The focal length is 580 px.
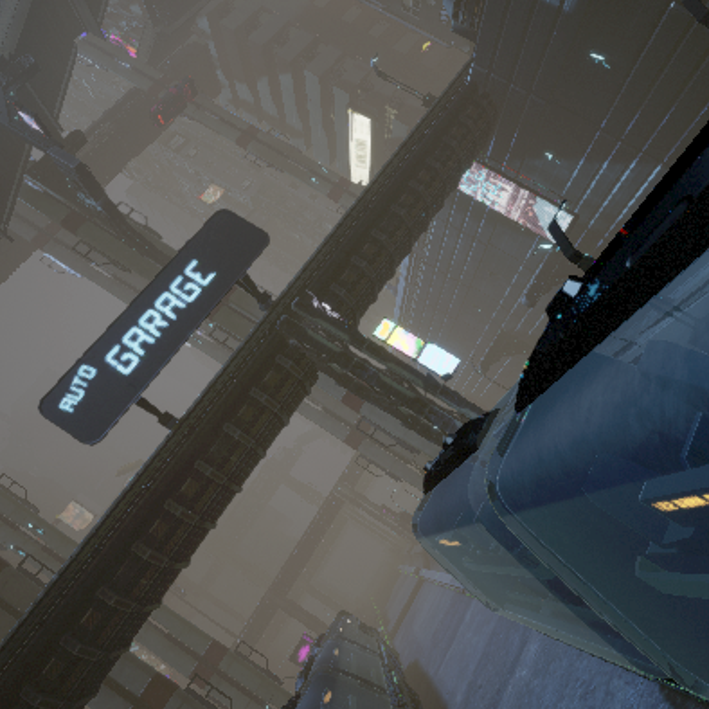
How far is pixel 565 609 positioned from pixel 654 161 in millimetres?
19300

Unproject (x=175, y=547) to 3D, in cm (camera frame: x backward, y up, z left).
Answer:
(-1848, -559, 510)

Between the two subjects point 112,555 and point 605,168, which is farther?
point 605,168

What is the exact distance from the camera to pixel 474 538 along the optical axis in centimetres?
1047

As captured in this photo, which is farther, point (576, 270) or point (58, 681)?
point (576, 270)

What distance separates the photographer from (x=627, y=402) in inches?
237

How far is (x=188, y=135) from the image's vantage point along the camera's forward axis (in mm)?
80577

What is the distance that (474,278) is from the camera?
37669 millimetres

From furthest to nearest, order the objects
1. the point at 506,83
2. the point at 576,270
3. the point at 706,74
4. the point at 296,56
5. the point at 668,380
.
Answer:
the point at 296,56
the point at 576,270
the point at 506,83
the point at 706,74
the point at 668,380

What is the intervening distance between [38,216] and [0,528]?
21.6 metres

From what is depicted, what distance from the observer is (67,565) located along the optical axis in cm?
1722

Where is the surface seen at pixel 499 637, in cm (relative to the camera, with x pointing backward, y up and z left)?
(-2413, -1148, -610)

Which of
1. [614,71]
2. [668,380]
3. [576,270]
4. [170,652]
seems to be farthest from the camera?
[170,652]

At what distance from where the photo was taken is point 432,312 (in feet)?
151

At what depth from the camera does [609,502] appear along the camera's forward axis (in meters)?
4.50

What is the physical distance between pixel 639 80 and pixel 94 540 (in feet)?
75.2

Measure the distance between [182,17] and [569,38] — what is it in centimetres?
3617

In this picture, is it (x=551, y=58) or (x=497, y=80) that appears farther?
(x=497, y=80)

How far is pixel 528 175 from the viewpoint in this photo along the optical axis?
2651cm

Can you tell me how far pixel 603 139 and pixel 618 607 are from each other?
69.8ft

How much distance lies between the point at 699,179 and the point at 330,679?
73.1 ft

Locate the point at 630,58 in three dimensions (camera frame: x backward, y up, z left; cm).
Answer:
(-1841, 1049, -979)

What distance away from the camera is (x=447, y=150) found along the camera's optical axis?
2241 centimetres
